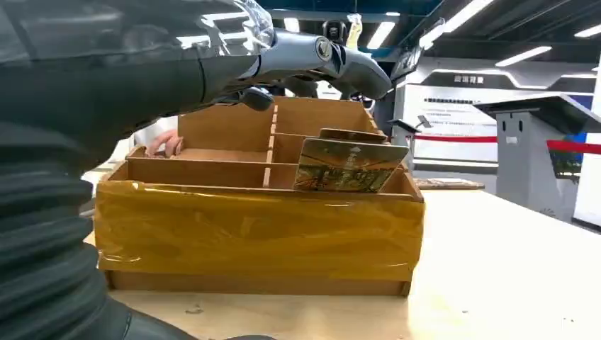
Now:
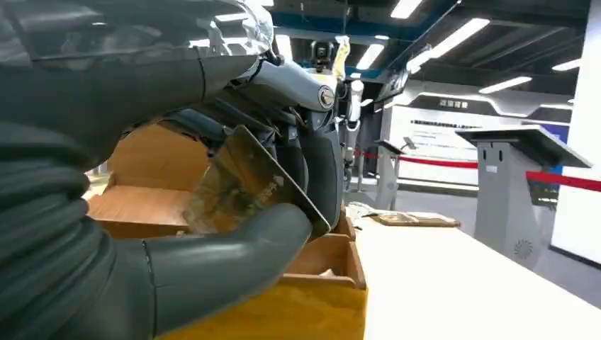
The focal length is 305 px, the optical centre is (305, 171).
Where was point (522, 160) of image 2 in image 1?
[543, 129]
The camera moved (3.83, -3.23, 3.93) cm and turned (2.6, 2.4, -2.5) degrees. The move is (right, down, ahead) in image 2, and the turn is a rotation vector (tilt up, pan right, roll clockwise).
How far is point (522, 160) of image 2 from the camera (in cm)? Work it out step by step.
In image 1: (543, 129)
Lens distortion: small
Without the rotation = (543, 129) rotated by (-2.6, -2.4, 2.5) degrees = (523, 154)
Parallax in y = 154 - 160 = -6 px, too small to triangulate
Depth by eye ≈ 154.6 cm
